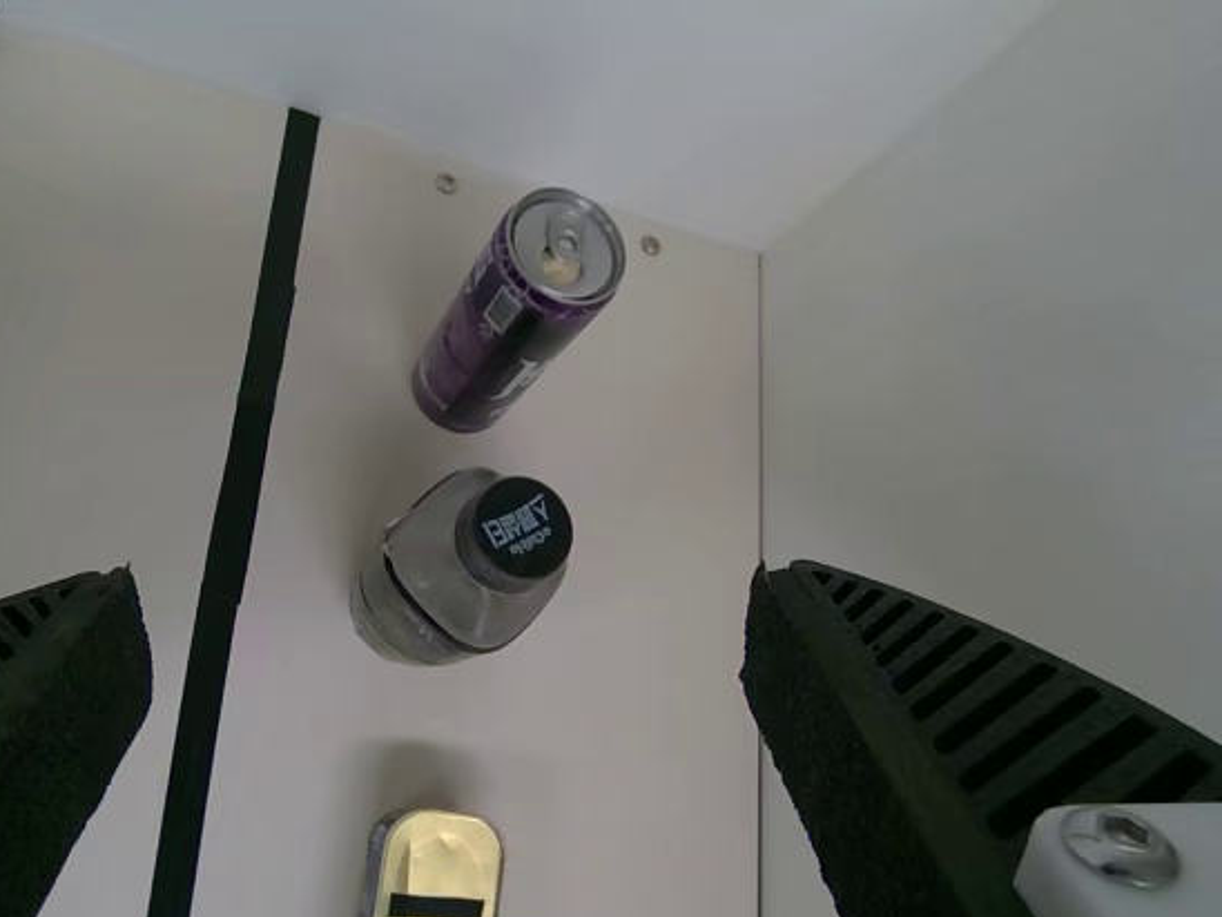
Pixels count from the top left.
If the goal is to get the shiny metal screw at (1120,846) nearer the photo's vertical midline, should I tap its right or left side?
Right
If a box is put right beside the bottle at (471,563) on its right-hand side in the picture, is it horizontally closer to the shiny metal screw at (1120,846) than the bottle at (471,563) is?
Yes
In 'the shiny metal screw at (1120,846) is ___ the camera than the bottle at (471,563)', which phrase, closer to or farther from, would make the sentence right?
Closer to
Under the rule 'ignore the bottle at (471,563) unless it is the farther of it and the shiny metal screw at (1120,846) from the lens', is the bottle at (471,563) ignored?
No
